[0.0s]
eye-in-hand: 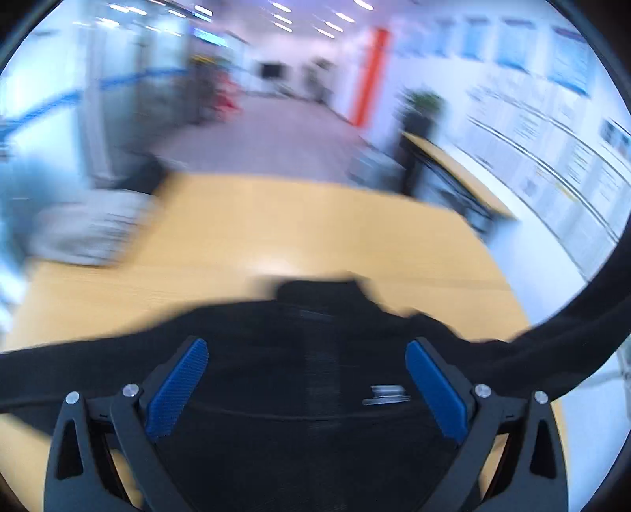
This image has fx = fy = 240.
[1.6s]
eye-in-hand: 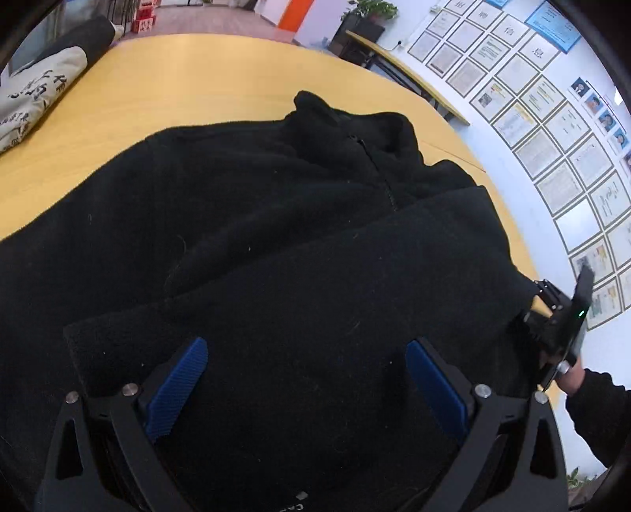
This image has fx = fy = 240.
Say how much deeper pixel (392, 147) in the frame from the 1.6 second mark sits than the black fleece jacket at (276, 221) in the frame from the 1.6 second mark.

Behind the black fleece jacket at (276, 221) in the frame from the 1.6 second mark, at a greater camera distance, sits pixel (392, 147) in the frame from the 1.6 second mark, by 0.4 feet.

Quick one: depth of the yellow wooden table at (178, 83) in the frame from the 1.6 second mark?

The camera is separated from the yellow wooden table at (178, 83) in the frame from the 1.6 second mark by 0.7 feet.

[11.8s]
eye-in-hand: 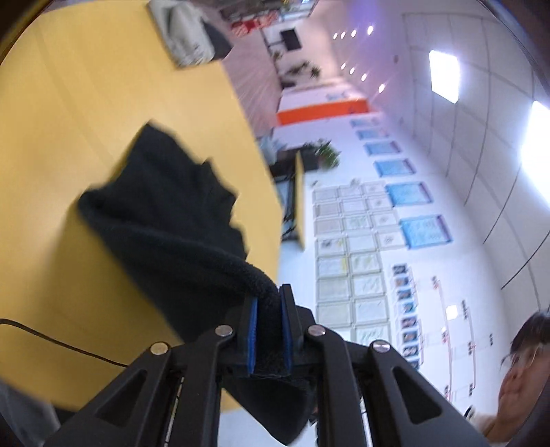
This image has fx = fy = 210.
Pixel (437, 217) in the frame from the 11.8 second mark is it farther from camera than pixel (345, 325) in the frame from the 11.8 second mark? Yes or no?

yes

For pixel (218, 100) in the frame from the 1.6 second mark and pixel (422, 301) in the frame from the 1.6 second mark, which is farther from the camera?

Out of pixel (218, 100) in the frame from the 1.6 second mark and pixel (422, 301) in the frame from the 1.6 second mark, the one further from the camera is pixel (218, 100) in the frame from the 1.6 second mark.

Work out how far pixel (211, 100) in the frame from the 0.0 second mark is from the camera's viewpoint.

The camera sees pixel (211, 100) in the frame from the 0.0 second mark at a depth of 11.7 feet.

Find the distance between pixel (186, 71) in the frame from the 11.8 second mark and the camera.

The distance from the camera to pixel (186, 71) in the frame from the 11.8 second mark comes out to 1.8 feet.

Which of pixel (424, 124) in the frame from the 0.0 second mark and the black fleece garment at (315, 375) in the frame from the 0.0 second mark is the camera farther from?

Between pixel (424, 124) in the frame from the 0.0 second mark and the black fleece garment at (315, 375) in the frame from the 0.0 second mark, the greater distance from the camera belongs to pixel (424, 124) in the frame from the 0.0 second mark.

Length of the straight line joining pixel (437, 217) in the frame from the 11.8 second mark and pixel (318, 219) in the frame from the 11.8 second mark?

Pixel (437, 217) in the frame from the 11.8 second mark and pixel (318, 219) in the frame from the 11.8 second mark are 5.3 feet apart.

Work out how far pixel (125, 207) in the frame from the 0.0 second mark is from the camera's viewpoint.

From where the picture was taken, pixel (125, 207) in the frame from the 0.0 second mark is about 1.6 feet away.

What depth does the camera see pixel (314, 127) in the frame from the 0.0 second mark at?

The depth of pixel (314, 127) in the frame from the 0.0 second mark is 12.2 feet.

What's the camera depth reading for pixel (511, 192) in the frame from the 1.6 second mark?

The scene depth at pixel (511, 192) in the frame from the 1.6 second mark is 3.9 feet.

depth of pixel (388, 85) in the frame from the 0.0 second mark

The camera sees pixel (388, 85) in the frame from the 0.0 second mark at a depth of 9.5 feet.

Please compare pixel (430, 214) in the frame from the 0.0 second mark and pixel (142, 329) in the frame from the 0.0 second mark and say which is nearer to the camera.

Between pixel (430, 214) in the frame from the 0.0 second mark and pixel (142, 329) in the frame from the 0.0 second mark, the one more in the foreground is pixel (142, 329) in the frame from the 0.0 second mark.

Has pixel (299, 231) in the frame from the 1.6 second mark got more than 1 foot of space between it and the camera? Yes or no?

no

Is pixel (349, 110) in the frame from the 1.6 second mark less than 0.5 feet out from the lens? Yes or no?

no

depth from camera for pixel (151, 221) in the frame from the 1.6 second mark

Pixel (151, 221) in the frame from the 1.6 second mark sits 0.4 feet from the camera.

